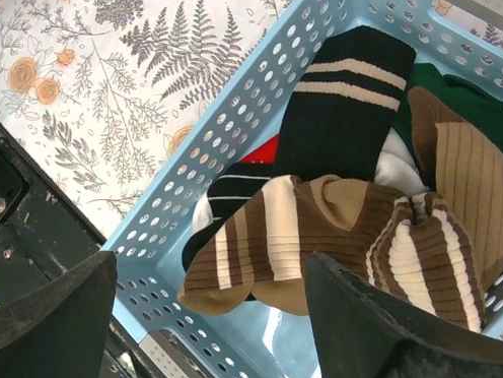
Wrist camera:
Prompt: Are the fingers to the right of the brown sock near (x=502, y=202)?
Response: No

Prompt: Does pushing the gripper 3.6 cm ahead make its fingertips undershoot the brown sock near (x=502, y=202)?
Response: Yes

